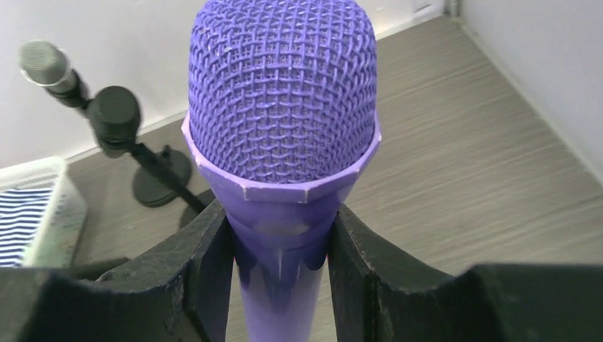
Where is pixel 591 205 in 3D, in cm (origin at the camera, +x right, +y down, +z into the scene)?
(32.6, 3.8, 43.0)

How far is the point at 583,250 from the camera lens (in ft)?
1.34

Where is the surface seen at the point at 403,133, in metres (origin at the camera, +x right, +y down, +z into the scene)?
(0.149, -0.056, 0.555)

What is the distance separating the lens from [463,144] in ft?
1.70

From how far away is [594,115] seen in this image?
17.93 inches

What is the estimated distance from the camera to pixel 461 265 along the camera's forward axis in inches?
17.10

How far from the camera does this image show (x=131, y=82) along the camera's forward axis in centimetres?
67.9

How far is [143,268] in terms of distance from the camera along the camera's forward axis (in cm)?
7.9

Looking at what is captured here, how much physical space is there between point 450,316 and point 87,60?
28.86 inches

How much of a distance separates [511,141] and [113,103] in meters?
0.48

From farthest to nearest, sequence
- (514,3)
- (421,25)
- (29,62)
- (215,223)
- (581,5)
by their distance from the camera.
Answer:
(421,25)
(514,3)
(581,5)
(29,62)
(215,223)

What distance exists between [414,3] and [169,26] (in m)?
0.44

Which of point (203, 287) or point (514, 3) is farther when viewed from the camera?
point (514, 3)

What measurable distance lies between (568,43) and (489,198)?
20.9 centimetres

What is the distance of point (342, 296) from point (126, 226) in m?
0.60

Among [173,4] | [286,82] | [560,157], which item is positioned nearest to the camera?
[286,82]

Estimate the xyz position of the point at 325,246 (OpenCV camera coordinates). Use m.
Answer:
(0.008, 0.025, 0.124)

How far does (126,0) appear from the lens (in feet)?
1.87

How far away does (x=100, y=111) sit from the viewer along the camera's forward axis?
296 millimetres

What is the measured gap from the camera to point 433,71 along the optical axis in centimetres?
60.5

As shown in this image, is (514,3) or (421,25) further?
(421,25)

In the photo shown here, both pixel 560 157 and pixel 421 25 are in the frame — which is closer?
pixel 560 157

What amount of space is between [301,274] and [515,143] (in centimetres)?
47.1
